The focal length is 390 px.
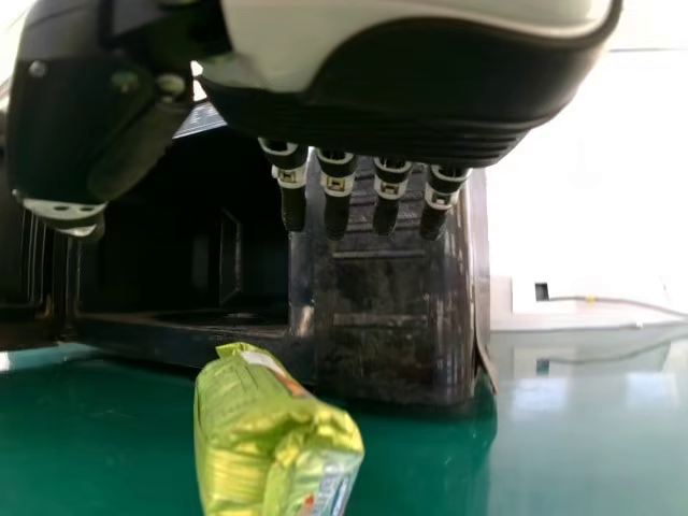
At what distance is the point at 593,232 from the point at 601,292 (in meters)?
0.113

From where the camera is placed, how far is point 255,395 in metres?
0.113

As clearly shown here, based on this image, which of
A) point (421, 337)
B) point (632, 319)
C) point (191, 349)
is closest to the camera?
point (421, 337)

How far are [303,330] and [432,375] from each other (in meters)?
0.096

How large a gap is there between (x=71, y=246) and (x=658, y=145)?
0.959 meters

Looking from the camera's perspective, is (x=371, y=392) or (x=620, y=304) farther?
(x=620, y=304)

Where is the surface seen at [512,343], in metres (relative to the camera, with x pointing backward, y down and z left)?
(-0.592, 0.179, -0.248)

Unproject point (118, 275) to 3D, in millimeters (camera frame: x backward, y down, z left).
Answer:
(-460, 57, 317)

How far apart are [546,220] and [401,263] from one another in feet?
1.868

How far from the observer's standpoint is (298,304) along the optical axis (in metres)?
0.272

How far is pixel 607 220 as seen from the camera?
2.100 ft

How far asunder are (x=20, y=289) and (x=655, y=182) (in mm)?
984

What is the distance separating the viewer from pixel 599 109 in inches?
26.34

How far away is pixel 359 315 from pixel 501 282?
0.548 metres

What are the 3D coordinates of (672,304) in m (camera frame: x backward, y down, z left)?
(-0.542, 0.126, -0.546)

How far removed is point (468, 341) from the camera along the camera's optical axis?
227mm

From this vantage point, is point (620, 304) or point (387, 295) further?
point (620, 304)

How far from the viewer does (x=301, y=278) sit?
10.65 inches

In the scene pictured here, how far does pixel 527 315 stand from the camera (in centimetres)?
66.4

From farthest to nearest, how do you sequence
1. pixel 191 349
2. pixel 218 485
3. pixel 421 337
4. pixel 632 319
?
pixel 632 319, pixel 191 349, pixel 421 337, pixel 218 485

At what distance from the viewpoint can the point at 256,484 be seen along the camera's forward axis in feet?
0.296

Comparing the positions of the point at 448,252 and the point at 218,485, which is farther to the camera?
the point at 448,252

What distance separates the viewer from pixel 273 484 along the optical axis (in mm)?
89
